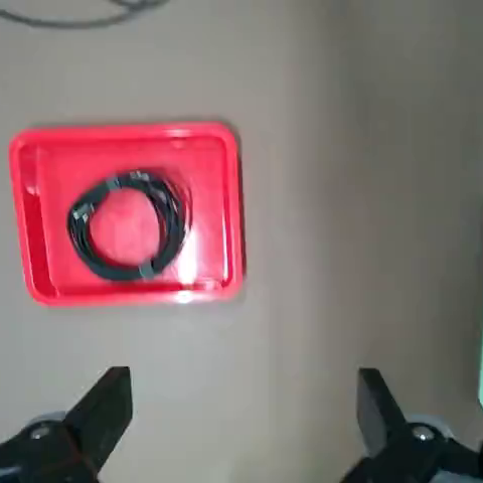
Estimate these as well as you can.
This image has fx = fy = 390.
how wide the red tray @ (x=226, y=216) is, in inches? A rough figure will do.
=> 14
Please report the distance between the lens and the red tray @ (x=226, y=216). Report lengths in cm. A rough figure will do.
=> 62
